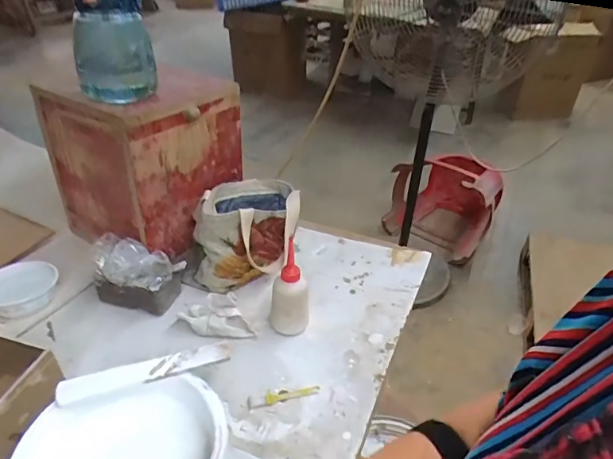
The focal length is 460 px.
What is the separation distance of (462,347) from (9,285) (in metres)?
1.398

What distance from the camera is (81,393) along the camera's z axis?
555 millimetres

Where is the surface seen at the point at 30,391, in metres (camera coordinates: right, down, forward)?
(-0.337, 0.198, 0.574)

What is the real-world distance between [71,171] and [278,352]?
487 millimetres

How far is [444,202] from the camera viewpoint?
2282mm

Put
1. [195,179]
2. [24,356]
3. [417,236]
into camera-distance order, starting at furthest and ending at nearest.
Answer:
[417,236] → [195,179] → [24,356]

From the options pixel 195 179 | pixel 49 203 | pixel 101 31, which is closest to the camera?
pixel 101 31

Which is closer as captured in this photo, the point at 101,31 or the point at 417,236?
the point at 101,31

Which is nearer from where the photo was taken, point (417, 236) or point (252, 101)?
point (417, 236)

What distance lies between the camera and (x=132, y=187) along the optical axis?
0.748 meters

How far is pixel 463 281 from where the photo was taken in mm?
1849

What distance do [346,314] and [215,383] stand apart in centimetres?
25.0

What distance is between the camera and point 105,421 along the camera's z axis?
54.2 centimetres

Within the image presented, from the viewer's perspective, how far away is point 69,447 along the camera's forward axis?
513 millimetres

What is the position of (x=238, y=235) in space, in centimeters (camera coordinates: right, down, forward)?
(-11.4, 1.0, 78.6)

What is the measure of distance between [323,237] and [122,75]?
0.484m

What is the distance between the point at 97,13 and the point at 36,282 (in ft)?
1.420

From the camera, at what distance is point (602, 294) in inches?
8.92

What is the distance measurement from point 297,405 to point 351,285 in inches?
10.51

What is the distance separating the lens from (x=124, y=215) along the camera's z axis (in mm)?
797

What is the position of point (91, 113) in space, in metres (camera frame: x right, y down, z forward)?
(-0.326, -0.176, 0.711)

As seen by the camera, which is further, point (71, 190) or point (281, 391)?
point (71, 190)

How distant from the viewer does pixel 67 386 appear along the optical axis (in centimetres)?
55.4
